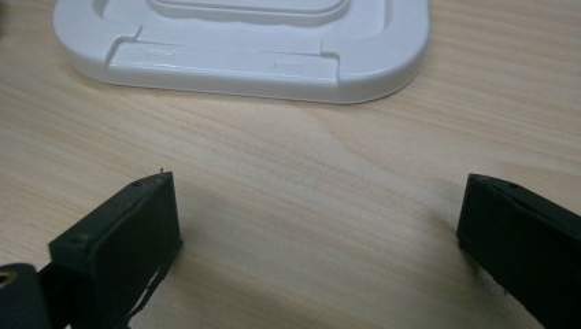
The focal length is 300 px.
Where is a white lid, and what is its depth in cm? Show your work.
Pixel: (324, 51)
Opposite edges: (67, 51), (424, 51)
Apparent span = 424 - 67 = 357 px
Physical span: about 14.5 cm
Depth = focal length * physical span / apparent span = 300 * 14.5 / 357 = 12.2 cm
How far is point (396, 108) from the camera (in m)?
0.12
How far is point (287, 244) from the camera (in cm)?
9.7
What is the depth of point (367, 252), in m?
0.10
